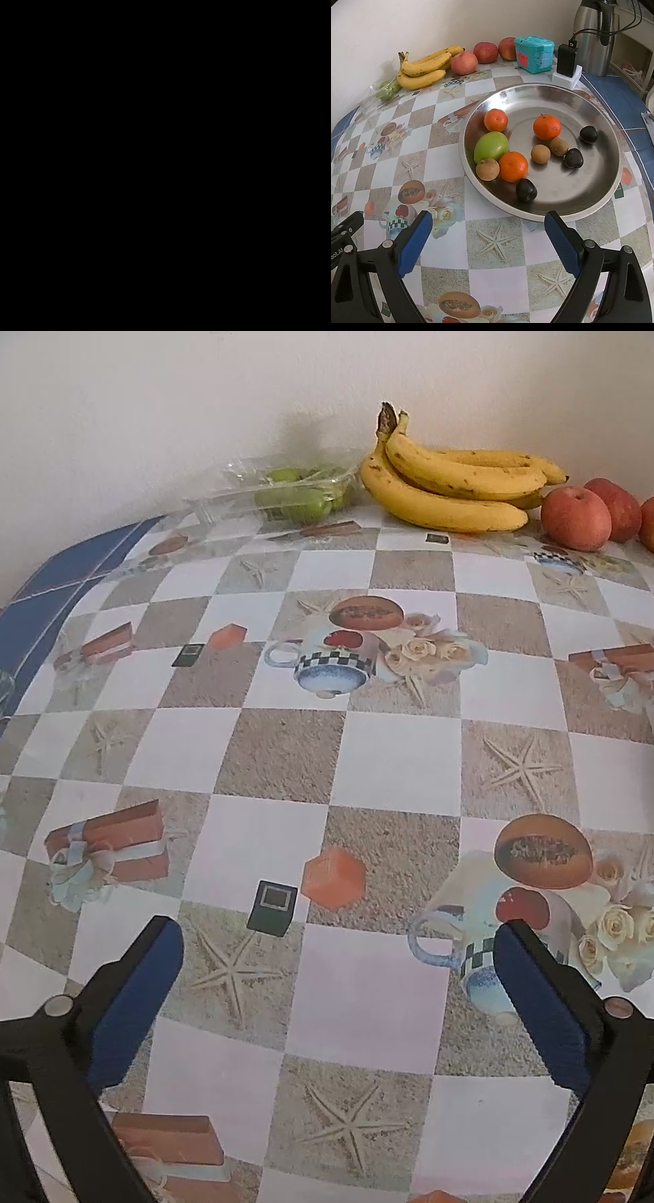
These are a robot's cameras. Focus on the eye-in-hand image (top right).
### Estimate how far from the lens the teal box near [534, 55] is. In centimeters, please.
27.6

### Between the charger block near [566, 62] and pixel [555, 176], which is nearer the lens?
pixel [555, 176]

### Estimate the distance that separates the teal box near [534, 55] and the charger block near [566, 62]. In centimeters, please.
8.1

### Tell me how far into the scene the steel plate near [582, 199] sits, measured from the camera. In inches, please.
6.3

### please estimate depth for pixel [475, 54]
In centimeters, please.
36.1

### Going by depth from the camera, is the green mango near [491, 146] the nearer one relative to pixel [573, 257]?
no

